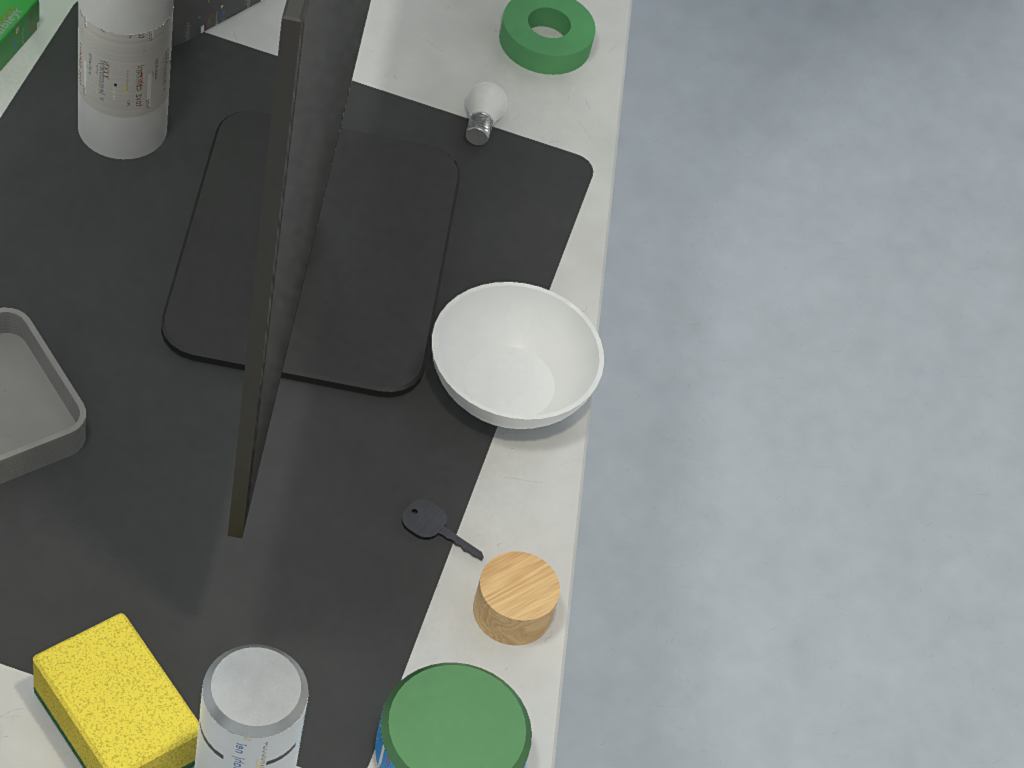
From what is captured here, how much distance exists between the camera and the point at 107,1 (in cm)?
136.1

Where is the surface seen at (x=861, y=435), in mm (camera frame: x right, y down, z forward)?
(368, 54, 2294)

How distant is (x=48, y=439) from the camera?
4.245 feet

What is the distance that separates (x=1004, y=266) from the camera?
247.9cm

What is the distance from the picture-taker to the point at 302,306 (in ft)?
4.608

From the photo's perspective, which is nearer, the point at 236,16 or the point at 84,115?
the point at 84,115

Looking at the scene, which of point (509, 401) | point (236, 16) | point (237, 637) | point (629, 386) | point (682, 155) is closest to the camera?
point (237, 637)

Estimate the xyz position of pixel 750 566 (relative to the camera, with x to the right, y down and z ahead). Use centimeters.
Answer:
(23.7, 18.2, 216.9)

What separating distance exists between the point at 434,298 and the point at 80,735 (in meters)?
0.398

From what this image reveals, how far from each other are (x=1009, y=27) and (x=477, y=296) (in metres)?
1.533

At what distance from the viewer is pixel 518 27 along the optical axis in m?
1.585

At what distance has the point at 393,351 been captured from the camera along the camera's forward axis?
1.394 meters

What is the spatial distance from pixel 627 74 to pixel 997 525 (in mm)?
706

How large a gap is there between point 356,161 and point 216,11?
16.5 cm

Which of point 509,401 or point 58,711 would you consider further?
point 509,401

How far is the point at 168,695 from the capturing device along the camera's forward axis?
1187 mm

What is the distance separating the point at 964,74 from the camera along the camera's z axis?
8.755 feet
